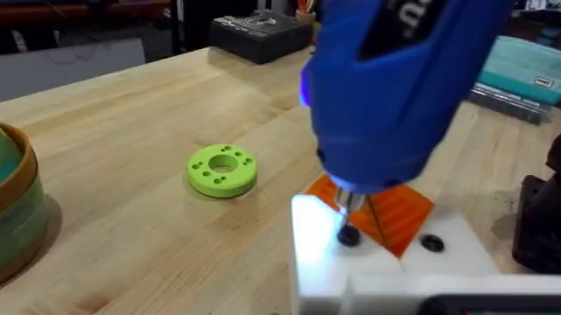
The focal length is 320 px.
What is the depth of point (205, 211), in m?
0.370
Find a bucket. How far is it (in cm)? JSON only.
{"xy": [16, 210], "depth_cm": 25.6}
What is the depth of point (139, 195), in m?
0.377
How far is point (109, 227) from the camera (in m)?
0.337
